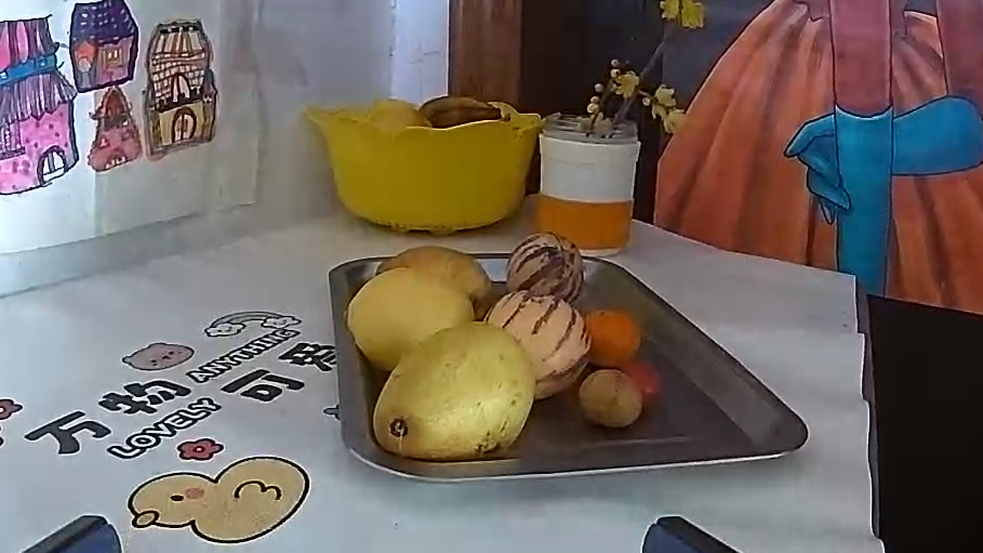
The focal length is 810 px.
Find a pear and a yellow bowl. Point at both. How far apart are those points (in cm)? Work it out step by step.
Pear: pixel (459, 396), depth ≈ 30.0 cm
Yellow bowl: pixel (416, 176), depth ≈ 64.3 cm
Difference across the image ≈ 14.7 cm
Depth difference = 64.3 - 30.0 = 34.3 cm
Straight-line distance = √(difference across the image² + depth difference²) = √(14.7² + 34.3²) = 37.3 cm
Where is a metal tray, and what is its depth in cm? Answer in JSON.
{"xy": [717, 411], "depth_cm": 36.7}
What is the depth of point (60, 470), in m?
0.309
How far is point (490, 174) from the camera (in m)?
0.651
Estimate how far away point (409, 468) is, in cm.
29.5
